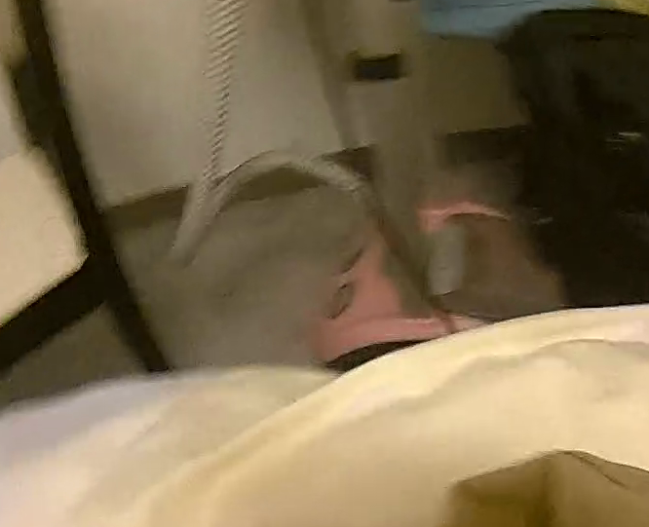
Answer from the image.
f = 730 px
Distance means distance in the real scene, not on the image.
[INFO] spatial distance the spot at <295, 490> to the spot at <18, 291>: 0.636 metres
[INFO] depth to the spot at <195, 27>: 1.208 metres
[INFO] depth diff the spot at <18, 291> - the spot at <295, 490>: 0.547 metres
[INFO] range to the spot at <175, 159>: 1.377 metres
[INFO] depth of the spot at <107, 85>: 1.258 metres
